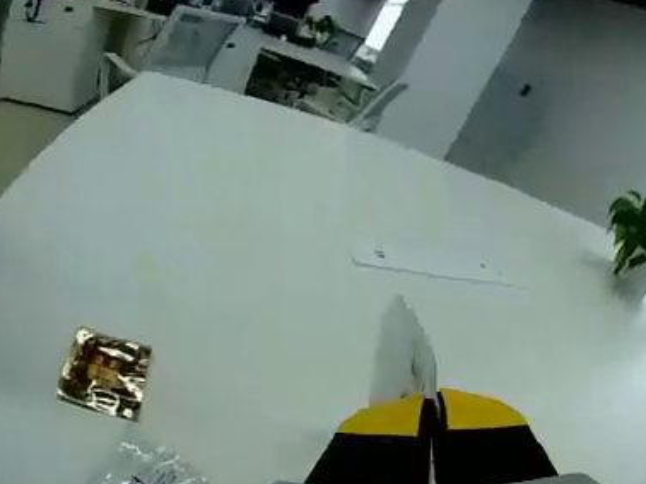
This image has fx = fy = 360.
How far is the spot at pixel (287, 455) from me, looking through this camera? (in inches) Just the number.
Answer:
8.6
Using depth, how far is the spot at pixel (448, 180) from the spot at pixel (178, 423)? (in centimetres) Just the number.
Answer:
87.9
